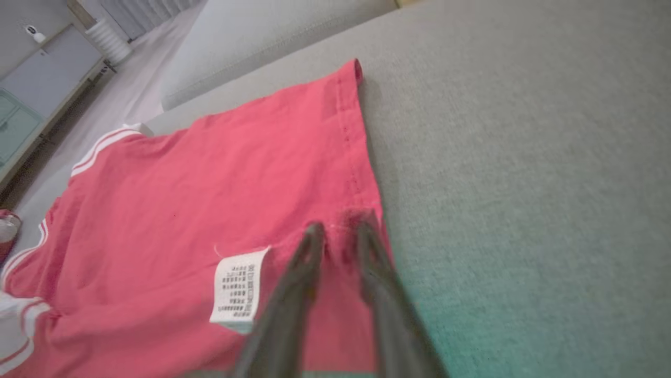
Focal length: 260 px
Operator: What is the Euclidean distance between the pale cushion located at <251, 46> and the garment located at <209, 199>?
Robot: 43.9 centimetres or so.
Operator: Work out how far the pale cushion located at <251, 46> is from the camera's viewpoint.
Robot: Depth: 51.2 centimetres.
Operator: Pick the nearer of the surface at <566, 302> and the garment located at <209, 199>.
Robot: It looks like the surface at <566, 302> is nearer.
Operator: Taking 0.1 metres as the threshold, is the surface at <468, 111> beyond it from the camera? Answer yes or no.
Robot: Yes.
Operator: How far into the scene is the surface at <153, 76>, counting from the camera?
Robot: 191.1 centimetres or so.
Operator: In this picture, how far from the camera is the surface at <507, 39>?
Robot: Its depth is about 20.6 centimetres.
